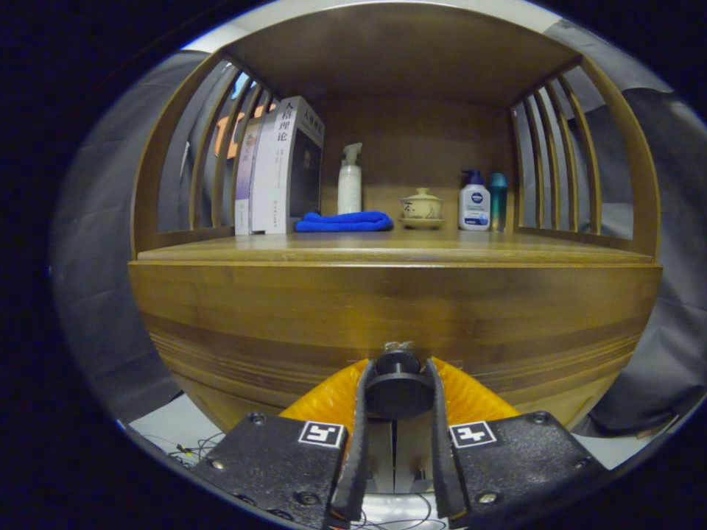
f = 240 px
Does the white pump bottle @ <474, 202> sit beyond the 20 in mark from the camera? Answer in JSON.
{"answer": false}

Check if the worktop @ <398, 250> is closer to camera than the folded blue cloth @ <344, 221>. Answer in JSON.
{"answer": true}

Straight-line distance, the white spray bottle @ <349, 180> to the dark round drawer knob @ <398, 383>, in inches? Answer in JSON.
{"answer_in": 15.9}

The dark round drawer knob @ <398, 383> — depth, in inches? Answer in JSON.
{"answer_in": 3.9}

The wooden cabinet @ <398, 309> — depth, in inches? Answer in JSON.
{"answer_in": 5.1}

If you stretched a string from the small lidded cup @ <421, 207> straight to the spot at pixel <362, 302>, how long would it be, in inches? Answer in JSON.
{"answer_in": 11.9}

